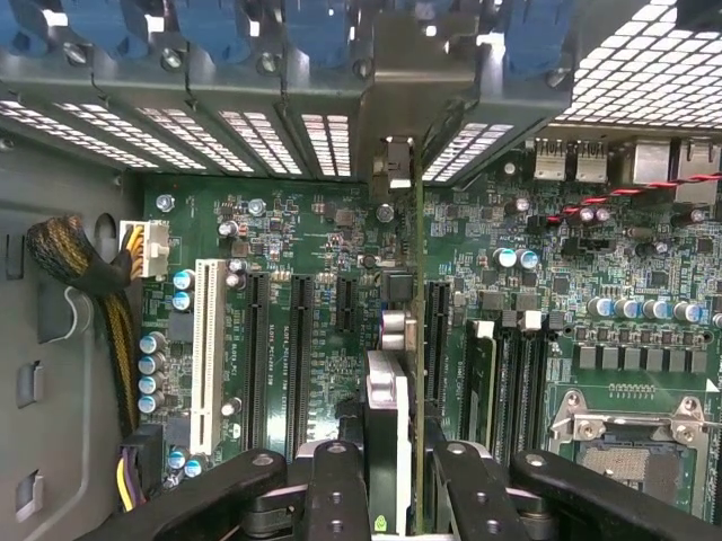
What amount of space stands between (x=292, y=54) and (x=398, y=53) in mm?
22

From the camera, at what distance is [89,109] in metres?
0.112

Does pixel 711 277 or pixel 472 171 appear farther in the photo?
pixel 711 277

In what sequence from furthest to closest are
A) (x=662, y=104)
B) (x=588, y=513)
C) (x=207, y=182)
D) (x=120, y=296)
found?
(x=207, y=182), (x=120, y=296), (x=662, y=104), (x=588, y=513)

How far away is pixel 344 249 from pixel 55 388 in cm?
12.5

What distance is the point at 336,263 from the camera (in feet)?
0.670

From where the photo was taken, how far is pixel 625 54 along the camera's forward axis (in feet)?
0.371

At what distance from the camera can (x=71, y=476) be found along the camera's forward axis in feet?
0.560

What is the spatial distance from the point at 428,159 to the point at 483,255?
0.235 ft

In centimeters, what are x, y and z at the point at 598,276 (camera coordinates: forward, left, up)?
(20.5, -11.1, 0.0)

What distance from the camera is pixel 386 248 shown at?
8.05 inches

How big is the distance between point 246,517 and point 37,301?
11.0 centimetres

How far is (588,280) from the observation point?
0.674 feet

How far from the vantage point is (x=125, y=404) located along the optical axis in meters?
0.200

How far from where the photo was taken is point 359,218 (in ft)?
0.669

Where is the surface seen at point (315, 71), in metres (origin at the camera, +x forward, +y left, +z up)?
(0.093, 0.009, 0.043)

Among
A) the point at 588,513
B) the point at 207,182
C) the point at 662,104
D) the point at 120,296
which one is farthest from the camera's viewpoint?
the point at 207,182

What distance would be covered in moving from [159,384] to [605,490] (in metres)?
0.180

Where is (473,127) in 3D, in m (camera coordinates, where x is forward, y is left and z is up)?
(0.113, -0.029, 0.038)

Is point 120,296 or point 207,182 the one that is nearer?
point 120,296

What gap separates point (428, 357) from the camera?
20.2 centimetres

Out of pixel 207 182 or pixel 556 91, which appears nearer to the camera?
pixel 556 91

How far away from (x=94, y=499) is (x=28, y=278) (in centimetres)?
10.3
